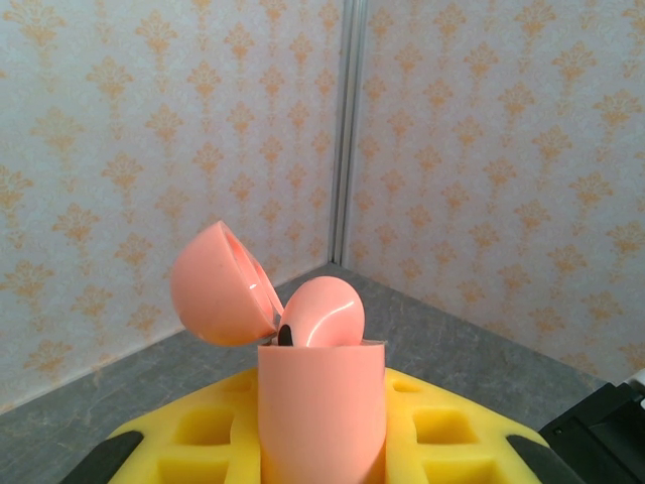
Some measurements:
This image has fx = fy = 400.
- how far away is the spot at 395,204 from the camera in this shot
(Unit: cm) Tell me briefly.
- It's about 86.5cm away.
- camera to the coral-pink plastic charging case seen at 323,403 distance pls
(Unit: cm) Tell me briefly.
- 6.1cm or so.
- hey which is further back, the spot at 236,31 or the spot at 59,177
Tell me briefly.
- Farther: the spot at 236,31
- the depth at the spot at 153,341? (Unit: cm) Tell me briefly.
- Depth: 68.3cm.
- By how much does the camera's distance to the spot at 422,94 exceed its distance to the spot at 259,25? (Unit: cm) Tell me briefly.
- 10.0cm, approximately.
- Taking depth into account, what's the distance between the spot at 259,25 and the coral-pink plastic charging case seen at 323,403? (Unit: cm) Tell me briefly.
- Just about 72.0cm.
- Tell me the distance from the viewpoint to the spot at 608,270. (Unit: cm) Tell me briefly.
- Close to 63.1cm.
